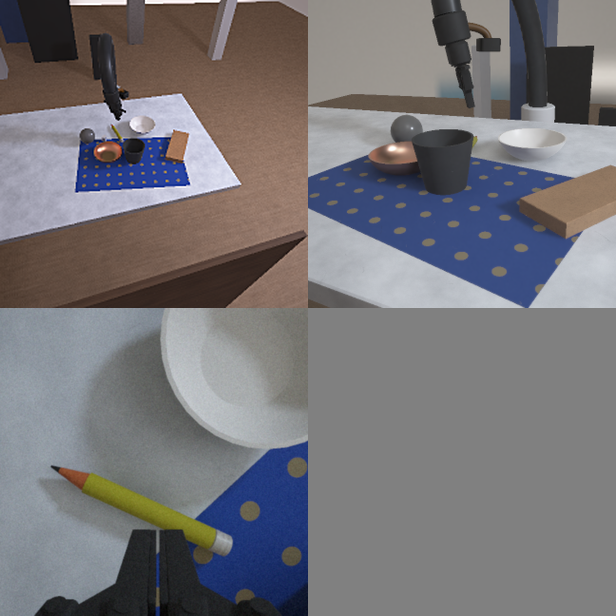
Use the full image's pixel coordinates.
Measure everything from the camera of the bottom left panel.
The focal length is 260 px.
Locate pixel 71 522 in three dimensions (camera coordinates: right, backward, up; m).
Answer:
(-0.059, -0.184, -0.043)

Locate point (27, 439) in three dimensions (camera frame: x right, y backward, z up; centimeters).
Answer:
(-8.8, -18.0, 1.6)

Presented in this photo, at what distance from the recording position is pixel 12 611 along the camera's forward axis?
0.187 m

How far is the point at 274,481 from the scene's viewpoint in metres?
0.185

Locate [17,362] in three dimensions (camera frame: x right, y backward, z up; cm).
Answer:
(-9.4, -17.7, 6.8)

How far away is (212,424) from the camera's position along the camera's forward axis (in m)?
0.152

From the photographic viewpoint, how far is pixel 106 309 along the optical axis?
177 millimetres

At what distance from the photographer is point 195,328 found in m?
0.168

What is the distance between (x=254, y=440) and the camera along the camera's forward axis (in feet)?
0.494

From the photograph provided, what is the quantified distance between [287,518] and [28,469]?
0.188 metres

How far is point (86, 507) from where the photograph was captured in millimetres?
184

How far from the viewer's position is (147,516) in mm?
170

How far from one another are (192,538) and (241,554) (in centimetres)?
4.5

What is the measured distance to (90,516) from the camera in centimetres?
18.4
